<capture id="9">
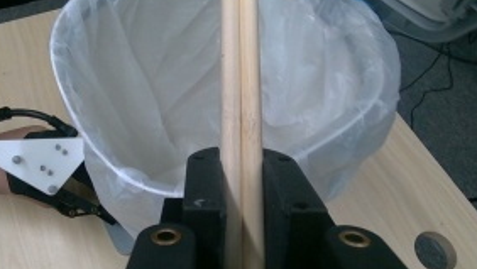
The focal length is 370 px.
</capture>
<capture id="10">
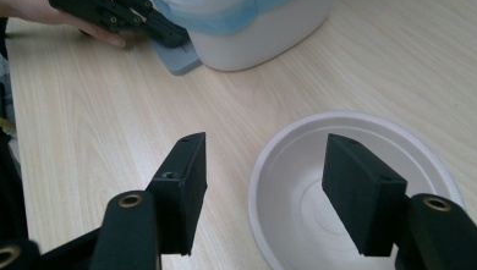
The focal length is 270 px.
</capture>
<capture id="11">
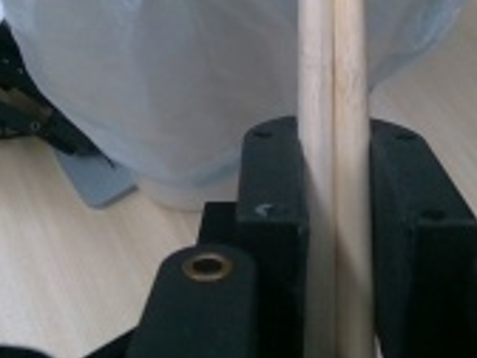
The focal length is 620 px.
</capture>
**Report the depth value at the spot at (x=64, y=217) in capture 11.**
15.8 inches

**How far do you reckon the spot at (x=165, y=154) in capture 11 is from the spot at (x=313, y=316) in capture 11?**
8.1 inches

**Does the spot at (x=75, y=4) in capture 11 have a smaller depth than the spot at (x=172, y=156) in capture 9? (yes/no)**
yes

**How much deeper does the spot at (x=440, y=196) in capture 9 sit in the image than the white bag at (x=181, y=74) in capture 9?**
4.3 inches

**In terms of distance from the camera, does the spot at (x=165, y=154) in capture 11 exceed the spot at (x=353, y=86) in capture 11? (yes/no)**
yes

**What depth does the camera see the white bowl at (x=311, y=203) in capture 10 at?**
8.4 inches

